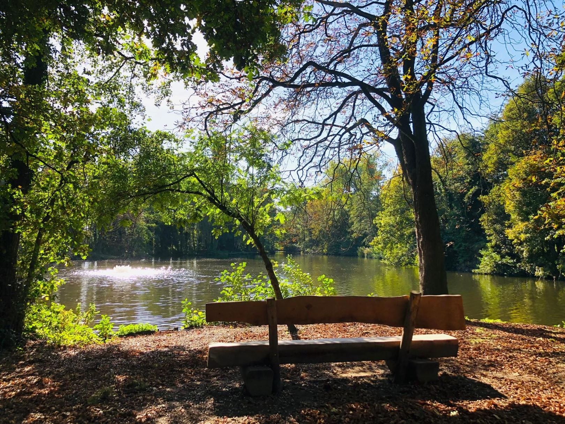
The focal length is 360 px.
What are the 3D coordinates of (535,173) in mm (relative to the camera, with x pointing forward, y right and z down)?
(8164, 5686, -871)

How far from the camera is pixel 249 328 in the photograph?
21.3 feet

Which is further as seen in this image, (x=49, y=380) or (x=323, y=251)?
(x=323, y=251)

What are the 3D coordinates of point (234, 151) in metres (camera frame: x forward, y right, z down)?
(6.18, -0.82, -1.03)

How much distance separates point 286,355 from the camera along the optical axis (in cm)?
312

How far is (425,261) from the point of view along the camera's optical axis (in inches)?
253

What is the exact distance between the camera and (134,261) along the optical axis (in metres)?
40.2

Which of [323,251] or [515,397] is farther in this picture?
[323,251]

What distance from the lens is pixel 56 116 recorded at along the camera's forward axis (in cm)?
456

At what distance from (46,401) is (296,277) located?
689 centimetres

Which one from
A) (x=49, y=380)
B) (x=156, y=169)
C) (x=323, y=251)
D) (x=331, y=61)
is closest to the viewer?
(x=49, y=380)

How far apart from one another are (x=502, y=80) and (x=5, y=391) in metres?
7.18

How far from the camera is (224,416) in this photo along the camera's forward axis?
2646mm

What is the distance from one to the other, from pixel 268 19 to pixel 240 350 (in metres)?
3.44

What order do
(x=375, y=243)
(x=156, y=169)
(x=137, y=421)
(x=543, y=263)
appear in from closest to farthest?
(x=137, y=421) → (x=156, y=169) → (x=543, y=263) → (x=375, y=243)

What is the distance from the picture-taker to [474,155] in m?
7.18

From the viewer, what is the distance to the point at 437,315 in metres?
3.25

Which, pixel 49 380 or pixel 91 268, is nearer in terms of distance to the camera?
pixel 49 380

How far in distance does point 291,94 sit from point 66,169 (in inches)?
164

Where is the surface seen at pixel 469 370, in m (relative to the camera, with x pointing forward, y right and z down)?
(3.62, 1.87, 1.58)

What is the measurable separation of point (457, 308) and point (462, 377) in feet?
2.32

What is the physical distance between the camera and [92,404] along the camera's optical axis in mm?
2873

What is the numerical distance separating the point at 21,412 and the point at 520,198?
2529 centimetres
